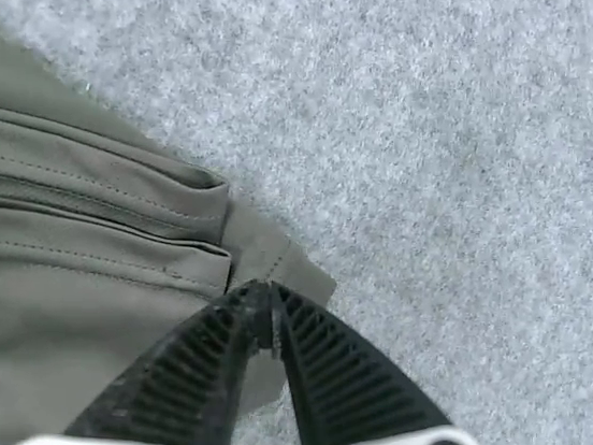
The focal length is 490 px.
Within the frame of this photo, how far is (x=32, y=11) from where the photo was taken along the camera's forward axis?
0.164m

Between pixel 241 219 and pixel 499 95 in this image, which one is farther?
pixel 499 95

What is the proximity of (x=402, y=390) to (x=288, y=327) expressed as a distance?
30 millimetres

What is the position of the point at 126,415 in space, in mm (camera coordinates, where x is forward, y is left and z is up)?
(84, 29, -33)

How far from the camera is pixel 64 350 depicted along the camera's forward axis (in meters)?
0.166

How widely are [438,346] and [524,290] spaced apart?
0.180 feet

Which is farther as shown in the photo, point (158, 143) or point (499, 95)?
point (499, 95)

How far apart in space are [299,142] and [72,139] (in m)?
0.083

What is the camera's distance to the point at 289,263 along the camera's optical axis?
19.2 centimetres

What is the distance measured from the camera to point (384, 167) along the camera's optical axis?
0.212 m

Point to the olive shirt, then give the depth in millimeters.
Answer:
[60,246], 163 millimeters

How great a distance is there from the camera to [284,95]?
0.194 metres

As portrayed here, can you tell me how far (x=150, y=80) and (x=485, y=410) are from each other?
0.706 feet

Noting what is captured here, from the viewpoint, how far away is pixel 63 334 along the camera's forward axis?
16.4cm

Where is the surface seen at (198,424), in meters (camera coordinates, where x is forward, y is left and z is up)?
(0.084, 0.017, -0.035)

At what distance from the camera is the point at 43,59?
0.166 meters

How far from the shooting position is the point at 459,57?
8.65 inches
